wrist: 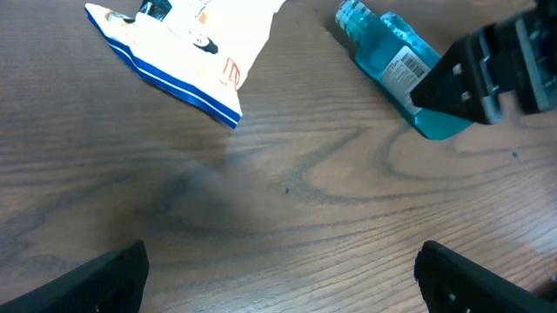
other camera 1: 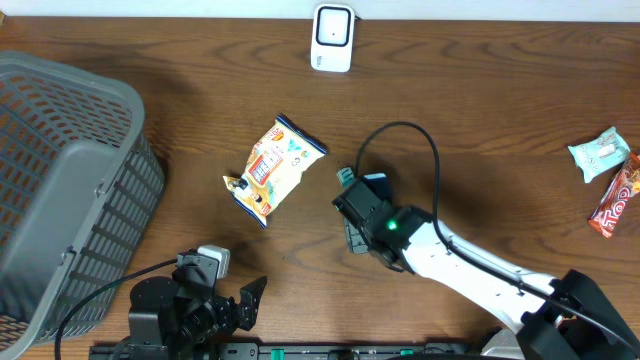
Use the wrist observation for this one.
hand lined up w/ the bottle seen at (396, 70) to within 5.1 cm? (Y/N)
N
